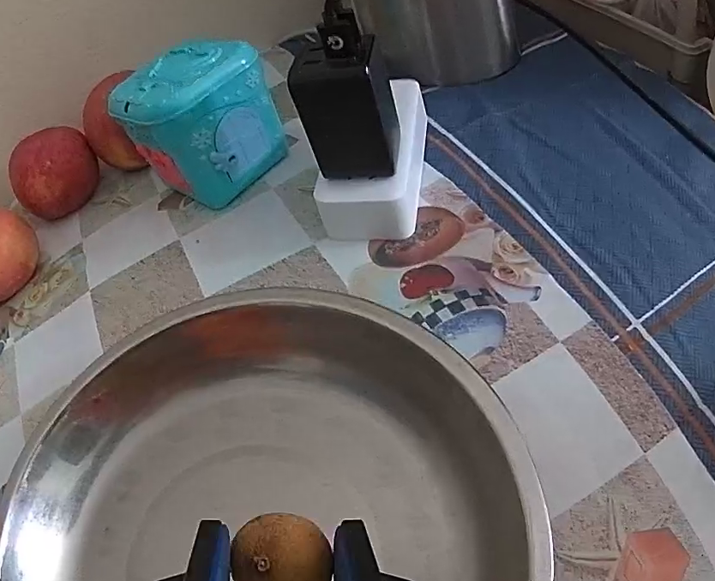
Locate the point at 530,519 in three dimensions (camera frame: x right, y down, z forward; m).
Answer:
(0.058, 0.070, 0.152)

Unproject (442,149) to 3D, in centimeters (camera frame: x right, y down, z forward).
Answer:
(5.4, -8.9, 32.0)

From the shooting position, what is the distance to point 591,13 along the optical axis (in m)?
0.419

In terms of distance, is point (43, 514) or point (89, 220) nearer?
point (43, 514)

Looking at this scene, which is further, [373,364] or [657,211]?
[657,211]

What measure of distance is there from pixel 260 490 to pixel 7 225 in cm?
26.8

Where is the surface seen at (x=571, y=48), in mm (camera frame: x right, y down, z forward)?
(180, -206, 379)

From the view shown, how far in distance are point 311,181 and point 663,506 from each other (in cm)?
26.3

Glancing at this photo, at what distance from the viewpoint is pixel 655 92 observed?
1.081ft

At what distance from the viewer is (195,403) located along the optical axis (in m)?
0.239

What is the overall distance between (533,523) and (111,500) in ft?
0.623

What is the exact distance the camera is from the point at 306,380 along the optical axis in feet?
0.765

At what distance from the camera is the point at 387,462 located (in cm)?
20.5

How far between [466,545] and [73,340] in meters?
0.251

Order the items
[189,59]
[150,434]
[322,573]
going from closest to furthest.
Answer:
[322,573] < [150,434] < [189,59]

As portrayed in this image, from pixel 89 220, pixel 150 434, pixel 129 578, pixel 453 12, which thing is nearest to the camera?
pixel 129 578

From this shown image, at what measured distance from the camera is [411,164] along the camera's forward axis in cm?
28.2

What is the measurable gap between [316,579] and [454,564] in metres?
0.090

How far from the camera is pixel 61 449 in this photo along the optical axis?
214mm

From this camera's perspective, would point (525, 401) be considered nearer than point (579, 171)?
Yes

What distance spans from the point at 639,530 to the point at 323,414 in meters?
0.143

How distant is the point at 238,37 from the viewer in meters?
0.444

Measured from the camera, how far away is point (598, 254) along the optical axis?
0.824 feet
